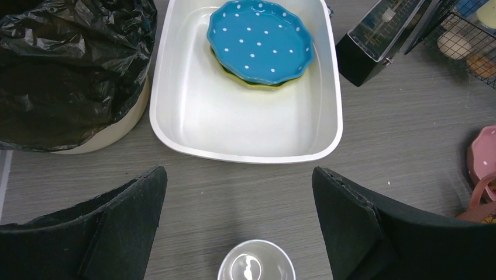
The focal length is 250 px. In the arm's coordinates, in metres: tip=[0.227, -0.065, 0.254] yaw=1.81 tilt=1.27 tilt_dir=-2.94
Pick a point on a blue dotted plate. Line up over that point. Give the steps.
Blue dotted plate: at (259, 36)
Spot straight below the gripper: (225, 216)
Error right in the image ~ 0.053 m
Error up in the image ~ 0.323 m
Image right, in the arm's axes = (cos(yaw), sin(yaw)) = (cos(1.81), sin(1.81)) = (-0.237, 0.972)
Image up, in the arm's axes = (-sin(yaw), cos(yaw)) = (-0.972, -0.237)
Move = error right * image right + error up * image up = 0.053 * (-0.237, 0.972) + 0.323 * (-0.972, -0.237) = (-0.327, -0.025) m
Target = tip + move = (0.227, -0.065) + (-0.327, -0.025) = (-0.100, -0.090) m
Distance to move = sqrt((-0.327)**2 + (-0.025)**2) = 0.328 m
Lined up before moving (within 0.02 m)? 0.328 >= 0.02, so no
